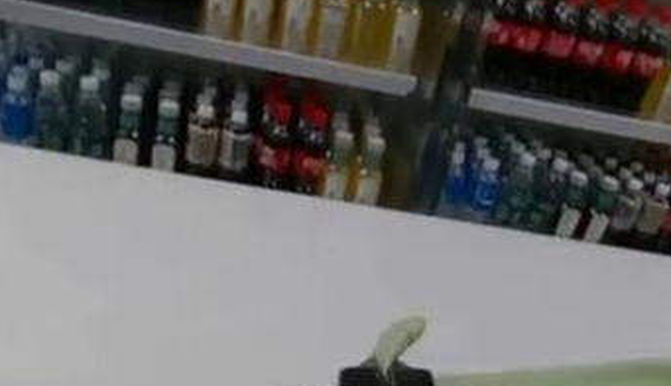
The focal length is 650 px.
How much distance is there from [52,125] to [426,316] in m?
1.093

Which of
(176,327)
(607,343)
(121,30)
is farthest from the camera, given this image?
(121,30)

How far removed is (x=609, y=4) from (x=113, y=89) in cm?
105.1

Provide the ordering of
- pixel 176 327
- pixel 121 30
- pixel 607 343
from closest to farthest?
pixel 176 327
pixel 607 343
pixel 121 30

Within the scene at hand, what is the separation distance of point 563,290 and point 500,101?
2.997 feet

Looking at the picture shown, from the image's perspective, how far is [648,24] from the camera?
137.3 centimetres

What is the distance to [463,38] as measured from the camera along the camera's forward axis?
121.5cm

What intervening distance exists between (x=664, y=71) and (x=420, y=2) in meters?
0.566

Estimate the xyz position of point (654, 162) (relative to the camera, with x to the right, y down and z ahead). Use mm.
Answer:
(808, -76, 1632)

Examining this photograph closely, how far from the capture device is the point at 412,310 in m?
0.425

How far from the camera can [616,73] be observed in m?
1.406

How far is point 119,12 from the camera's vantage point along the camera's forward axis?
4.047ft

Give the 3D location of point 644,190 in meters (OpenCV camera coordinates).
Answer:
(0.733, -0.006, 1.526)

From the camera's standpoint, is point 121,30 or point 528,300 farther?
point 121,30

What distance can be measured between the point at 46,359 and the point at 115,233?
125 mm

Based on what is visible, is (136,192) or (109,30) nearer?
(136,192)

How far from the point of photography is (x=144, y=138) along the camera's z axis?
4.431 ft

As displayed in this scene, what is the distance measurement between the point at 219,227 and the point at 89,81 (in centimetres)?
95.6

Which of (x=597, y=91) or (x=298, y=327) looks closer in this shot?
(x=298, y=327)

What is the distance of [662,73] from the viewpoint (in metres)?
1.417

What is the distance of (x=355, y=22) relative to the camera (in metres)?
1.315

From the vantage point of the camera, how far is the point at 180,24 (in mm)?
1256

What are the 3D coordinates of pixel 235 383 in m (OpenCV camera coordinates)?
(-0.051, 0.096, 0.324)
